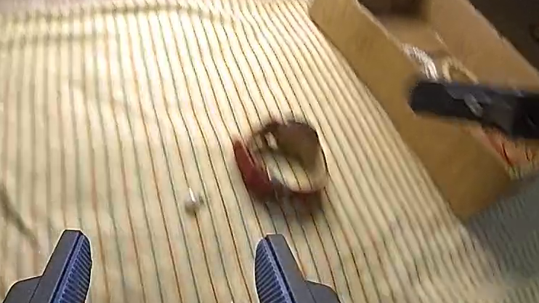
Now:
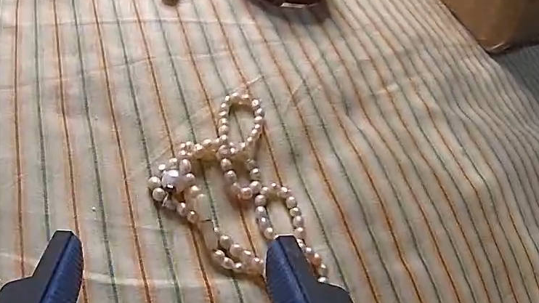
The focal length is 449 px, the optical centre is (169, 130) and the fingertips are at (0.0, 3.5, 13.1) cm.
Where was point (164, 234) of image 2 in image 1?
out of view
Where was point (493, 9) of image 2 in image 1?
[468, 184]
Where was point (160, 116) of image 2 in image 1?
out of view
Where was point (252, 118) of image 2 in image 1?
out of view
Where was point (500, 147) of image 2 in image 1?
out of view
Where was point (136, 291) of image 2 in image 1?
out of view
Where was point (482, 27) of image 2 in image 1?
[456, 195]
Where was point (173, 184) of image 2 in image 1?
out of view
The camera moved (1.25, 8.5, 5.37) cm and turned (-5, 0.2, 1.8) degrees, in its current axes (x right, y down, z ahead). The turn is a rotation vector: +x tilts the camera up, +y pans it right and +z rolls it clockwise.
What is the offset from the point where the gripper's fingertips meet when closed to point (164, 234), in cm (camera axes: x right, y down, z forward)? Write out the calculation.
Match in image 1: out of view, so can't triangulate
Depth: about 14.4 cm
Right of the camera = (x - centre x) * depth / focal length = (164 - 169) * 14.4 / 449 = -0.2 cm
Down from the camera = (y - centre y) * depth / focal length = (234 - 130) * 14.4 / 449 = 3.3 cm
From the fingertips = (right, down, depth) - fingertips = (-0.2, 3.3, 14.4) - (0.0, 3.5, 13.1) = (-0.2, -0.2, 1.3) cm
If I closed now, would that point be between the fingertips? maybe
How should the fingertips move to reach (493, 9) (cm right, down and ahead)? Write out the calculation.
Match in image 1: (468, 184)
Lens distortion: too large to triangulate
Depth: about 21.6 cm
Right of the camera: about 20.0 cm
Down from the camera: about -7.4 cm
From the fingertips = (right, down, depth) - fingertips = (20.0, -7.4, 21.6) - (0.0, 3.5, 13.1) = (20.0, -10.9, 8.5) cm
If I closed now, would that point be between the fingertips? no
